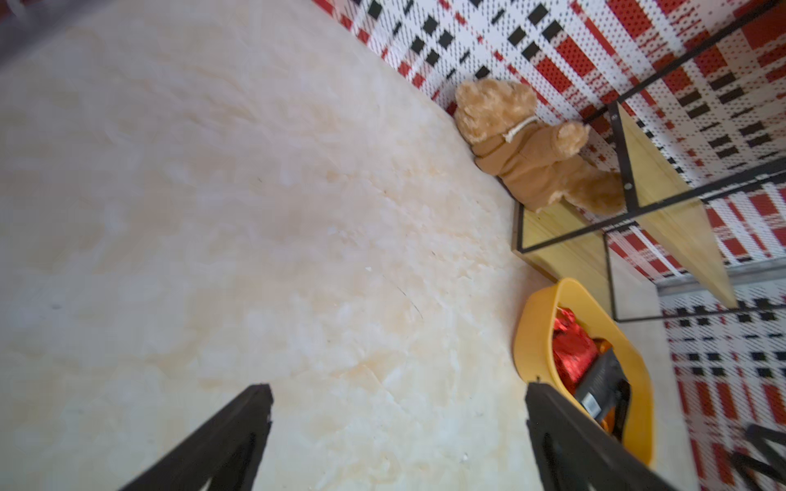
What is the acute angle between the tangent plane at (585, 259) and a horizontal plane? ~1 degree
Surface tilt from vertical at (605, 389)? ~65 degrees
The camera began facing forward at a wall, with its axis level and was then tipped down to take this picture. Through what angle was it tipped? ~54 degrees
